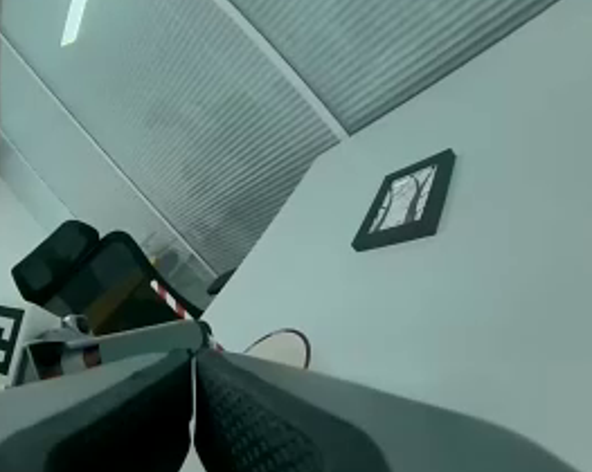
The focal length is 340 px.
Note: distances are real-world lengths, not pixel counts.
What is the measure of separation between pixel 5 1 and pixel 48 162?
3.712 ft

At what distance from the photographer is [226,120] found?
3.598 ft

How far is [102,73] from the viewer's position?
114.7 centimetres

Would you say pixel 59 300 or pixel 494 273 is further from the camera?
pixel 59 300

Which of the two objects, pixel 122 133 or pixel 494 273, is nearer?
pixel 494 273

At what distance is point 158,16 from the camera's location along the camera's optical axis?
892 millimetres

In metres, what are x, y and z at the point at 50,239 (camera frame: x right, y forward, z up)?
(-0.862, 1.012, -0.039)

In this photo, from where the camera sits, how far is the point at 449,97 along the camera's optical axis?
62.8 cm

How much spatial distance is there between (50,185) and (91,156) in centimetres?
88.1

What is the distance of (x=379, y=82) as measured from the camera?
2.754ft

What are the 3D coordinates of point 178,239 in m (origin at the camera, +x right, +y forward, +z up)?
(-0.607, 1.727, -0.028)

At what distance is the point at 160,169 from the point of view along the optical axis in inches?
55.69

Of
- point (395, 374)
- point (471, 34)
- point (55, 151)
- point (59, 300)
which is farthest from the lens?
point (55, 151)

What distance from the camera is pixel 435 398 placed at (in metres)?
0.241

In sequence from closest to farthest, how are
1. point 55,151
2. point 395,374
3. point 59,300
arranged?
point 395,374 < point 59,300 < point 55,151

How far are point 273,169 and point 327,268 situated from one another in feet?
2.441

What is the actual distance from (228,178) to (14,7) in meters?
1.402

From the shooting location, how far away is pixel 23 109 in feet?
5.164

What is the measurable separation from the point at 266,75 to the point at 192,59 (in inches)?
10.74

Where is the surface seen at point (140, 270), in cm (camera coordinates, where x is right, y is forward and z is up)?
(-55.0, 114.9, -14.0)

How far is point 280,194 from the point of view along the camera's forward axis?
123.8 cm

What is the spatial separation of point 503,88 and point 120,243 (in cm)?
119.9

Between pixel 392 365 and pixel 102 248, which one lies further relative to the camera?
pixel 102 248
